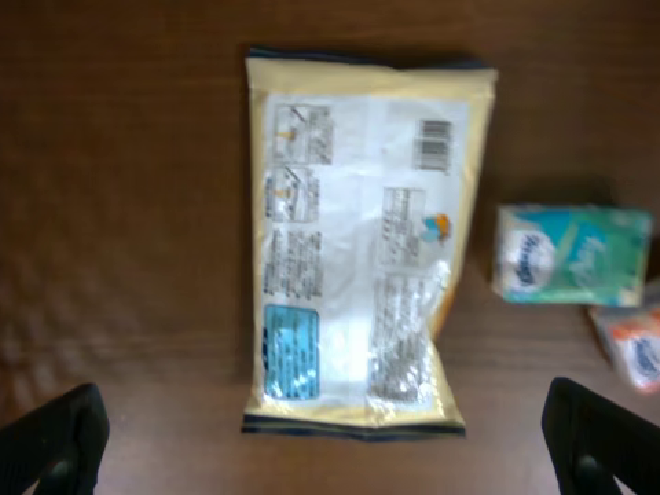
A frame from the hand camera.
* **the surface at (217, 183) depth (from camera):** 271 millimeters.
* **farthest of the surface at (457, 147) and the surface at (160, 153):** The surface at (160, 153).
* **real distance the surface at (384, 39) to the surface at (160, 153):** 147 millimeters.
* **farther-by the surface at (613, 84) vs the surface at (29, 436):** 173 millimeters.
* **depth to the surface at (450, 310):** 280 millimeters.
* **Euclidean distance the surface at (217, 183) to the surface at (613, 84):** 231 millimeters.
